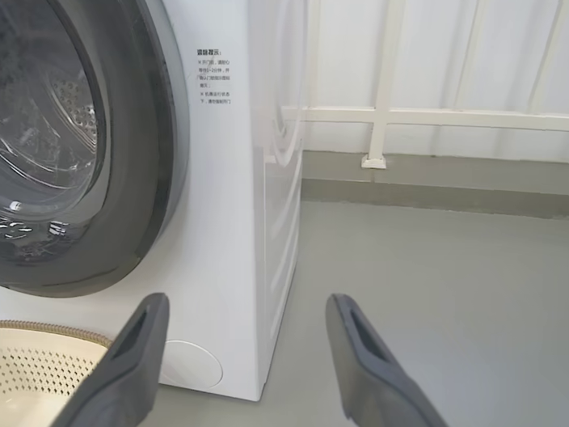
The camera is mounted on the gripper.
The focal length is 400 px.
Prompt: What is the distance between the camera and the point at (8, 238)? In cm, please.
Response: 45 centimeters

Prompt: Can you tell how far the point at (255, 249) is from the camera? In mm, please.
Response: 445 millimeters

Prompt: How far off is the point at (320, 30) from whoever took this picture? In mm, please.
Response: 1081 millimeters

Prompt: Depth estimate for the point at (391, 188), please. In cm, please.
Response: 114 centimeters

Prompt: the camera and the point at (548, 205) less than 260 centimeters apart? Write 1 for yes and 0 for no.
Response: 1

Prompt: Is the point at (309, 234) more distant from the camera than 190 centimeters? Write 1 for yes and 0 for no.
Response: 0

